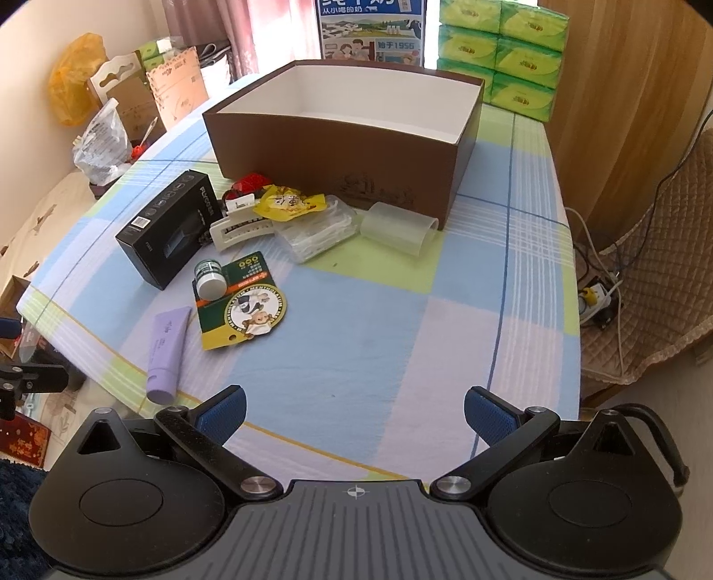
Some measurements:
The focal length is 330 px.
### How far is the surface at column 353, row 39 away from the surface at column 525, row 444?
The straight-line distance between the surface at column 353, row 39 and the surface at column 525, row 444 is 75.7 cm.

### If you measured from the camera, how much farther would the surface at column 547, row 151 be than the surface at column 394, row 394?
The difference in camera distance, the surface at column 547, row 151 minus the surface at column 394, row 394, is 20.3 cm.

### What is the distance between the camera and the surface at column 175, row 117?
The estimated depth of the surface at column 175, row 117 from the camera is 113.0 cm.

